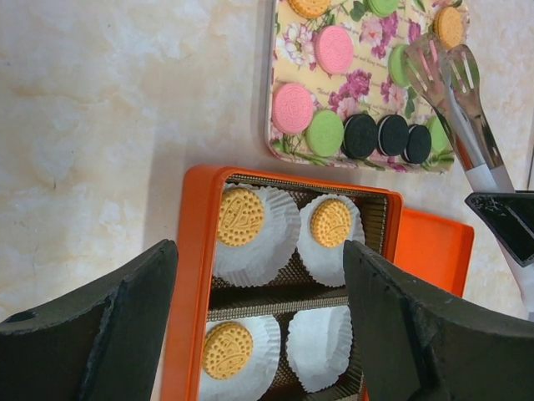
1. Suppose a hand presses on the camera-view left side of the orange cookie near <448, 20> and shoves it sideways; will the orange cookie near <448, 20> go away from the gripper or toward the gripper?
away from the gripper
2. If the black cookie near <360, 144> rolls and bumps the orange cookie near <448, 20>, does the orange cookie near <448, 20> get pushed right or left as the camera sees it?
right
